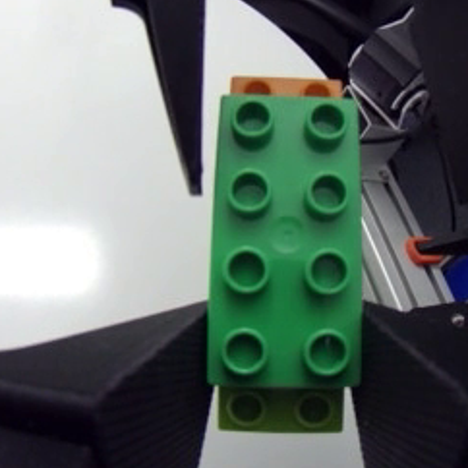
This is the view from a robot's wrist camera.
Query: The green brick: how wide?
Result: Around 1.2 inches, I'd say.
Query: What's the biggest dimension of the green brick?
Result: Roughly 2.5 inches.
